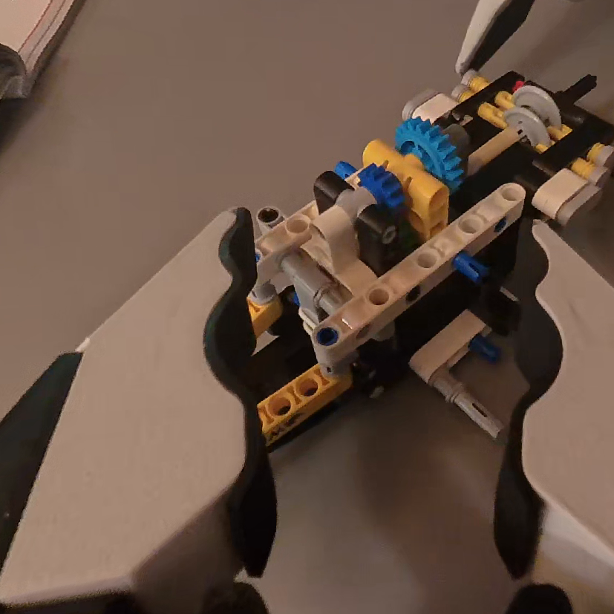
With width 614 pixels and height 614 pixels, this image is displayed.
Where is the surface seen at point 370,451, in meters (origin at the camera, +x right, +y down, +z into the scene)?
(0.020, 0.041, 0.174)

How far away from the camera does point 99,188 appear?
254 mm

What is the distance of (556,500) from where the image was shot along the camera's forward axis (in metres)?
0.067

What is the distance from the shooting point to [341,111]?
0.237 meters

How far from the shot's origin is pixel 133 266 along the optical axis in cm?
23.0

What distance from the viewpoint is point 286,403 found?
16.2 centimetres

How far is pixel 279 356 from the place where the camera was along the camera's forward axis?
0.566 ft

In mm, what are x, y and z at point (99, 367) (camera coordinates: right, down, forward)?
(-30, 9, 95)

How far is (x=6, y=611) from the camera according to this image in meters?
0.066

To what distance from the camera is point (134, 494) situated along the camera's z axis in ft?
0.248

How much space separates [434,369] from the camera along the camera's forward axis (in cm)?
16.3
